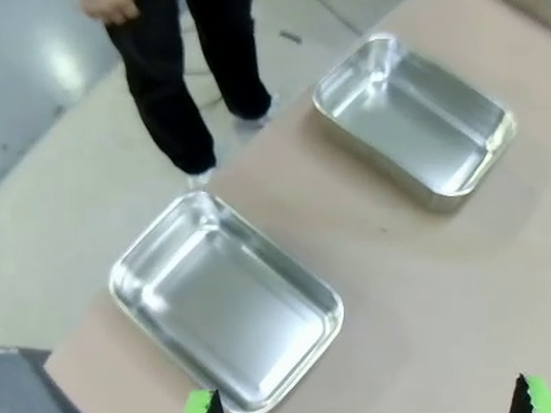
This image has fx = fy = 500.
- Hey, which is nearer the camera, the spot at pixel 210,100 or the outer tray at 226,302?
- the outer tray at 226,302
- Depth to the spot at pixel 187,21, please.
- ~1897 mm
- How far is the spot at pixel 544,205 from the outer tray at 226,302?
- ~339 mm
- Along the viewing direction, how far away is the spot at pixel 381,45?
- ~516 mm
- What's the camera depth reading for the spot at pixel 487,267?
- ~451 mm
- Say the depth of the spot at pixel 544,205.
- ~474 mm
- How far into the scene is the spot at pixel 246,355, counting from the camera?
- ~436 mm
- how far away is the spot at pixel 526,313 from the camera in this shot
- ~428 mm
